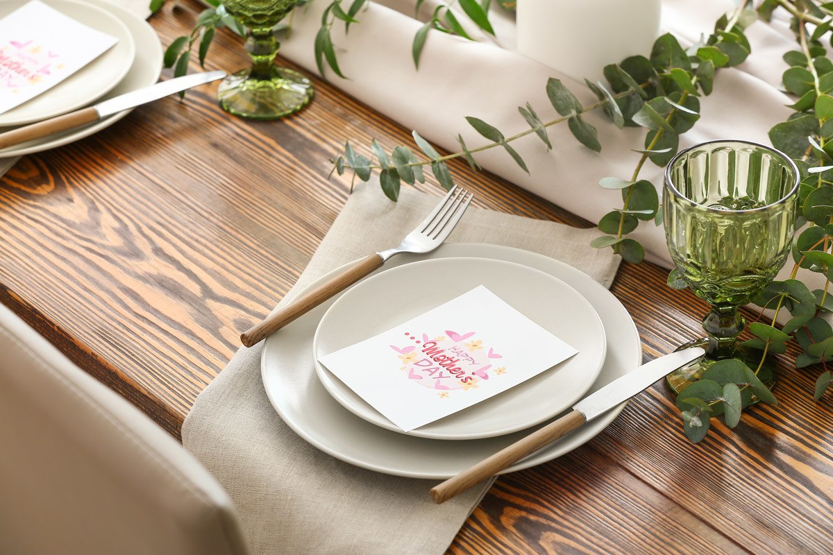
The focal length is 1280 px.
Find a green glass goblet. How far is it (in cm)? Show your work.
Location: (728, 236)
Opposite edges: (698, 378), (741, 141)
Size in pixels = √((741 − 698)² + (378 − 141)²) = 241 px
Real size ≈ 16.6 cm
Distance from the camera = focal length × real size ÷ size in pixels = 1280 × 16.6 ÷ 241 = 88.2 cm
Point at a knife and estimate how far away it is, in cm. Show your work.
Location: (568, 422)
Opposite edges: (433, 499), (698, 347)
Size in pixels = √((698 − 433)² + (499 − 347)²) = 305 px
Real size ≈ 20.3 cm
Distance from the camera = focal length × real size ÷ size in pixels = 1280 × 20.3 ÷ 305 = 85.2 cm
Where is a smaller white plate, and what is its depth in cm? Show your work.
Location: (442, 288)
Opposite edges: (320, 322), (602, 355)
Size in pixels = √((602 − 320)² + (355 − 322)²) = 284 px
Real size ≈ 20.9 cm
Distance from the camera = focal length × real size ÷ size in pixels = 1280 × 20.9 ÷ 284 = 94.2 cm
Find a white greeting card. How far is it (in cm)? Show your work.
Location: (446, 358)
Opposite edges: (341, 380), (554, 335)
Size in pixels = √((554 − 341)² + (380 − 335)²) = 218 px
Real size ≈ 15.5 cm
Distance from the camera = focal length × real size ÷ size in pixels = 1280 × 15.5 ÷ 218 = 91.0 cm
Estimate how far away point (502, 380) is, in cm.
89.6
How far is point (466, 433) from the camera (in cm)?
85.2
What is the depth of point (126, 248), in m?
1.075
